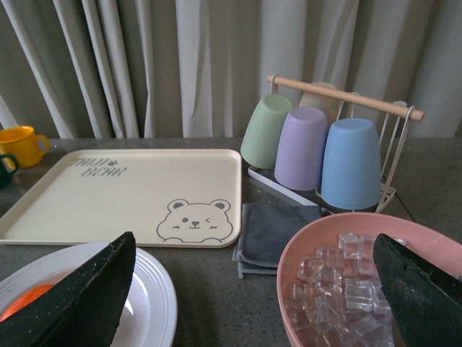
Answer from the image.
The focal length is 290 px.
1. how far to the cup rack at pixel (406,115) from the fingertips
About 338 millimeters from the cup rack at pixel (406,115).
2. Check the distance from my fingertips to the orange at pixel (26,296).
Roughly 323 millimeters.
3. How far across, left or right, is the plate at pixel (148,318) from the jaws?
Looks like 94 millimeters left.
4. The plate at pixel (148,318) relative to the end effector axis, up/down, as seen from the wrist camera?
205 millimeters down.
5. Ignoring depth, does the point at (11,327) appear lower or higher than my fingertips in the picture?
In the picture, the point at (11,327) appears lower than the fingertips.
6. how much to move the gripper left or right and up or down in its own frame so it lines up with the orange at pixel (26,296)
The sideways and vertical offset from the gripper's axis to the orange at pixel (26,296) is 227 millimeters left and 194 millimeters down.
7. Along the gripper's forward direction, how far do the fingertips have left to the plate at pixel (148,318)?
Still 106 millimeters.
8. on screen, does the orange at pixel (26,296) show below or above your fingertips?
The orange at pixel (26,296) appears below the fingertips in the picture.
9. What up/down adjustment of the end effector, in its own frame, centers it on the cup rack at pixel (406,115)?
The up/down offset of the cup rack at pixel (406,115) from the tool axis, in the end effector's frame, is 40 millimeters down.
